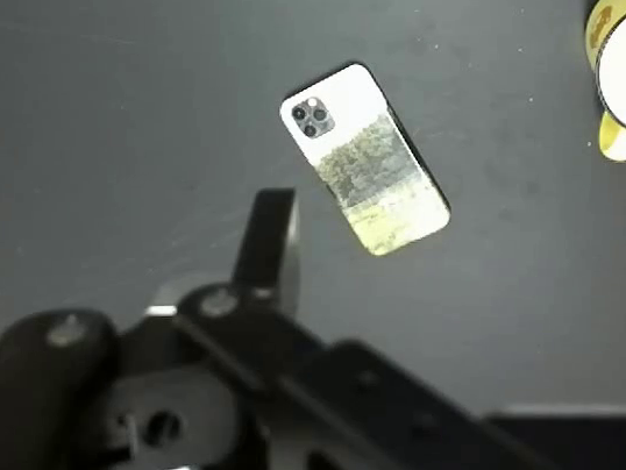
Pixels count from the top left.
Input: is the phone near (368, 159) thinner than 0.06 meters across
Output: No
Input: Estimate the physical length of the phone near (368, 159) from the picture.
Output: 15 centimeters
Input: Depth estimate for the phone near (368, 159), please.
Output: 66 centimeters
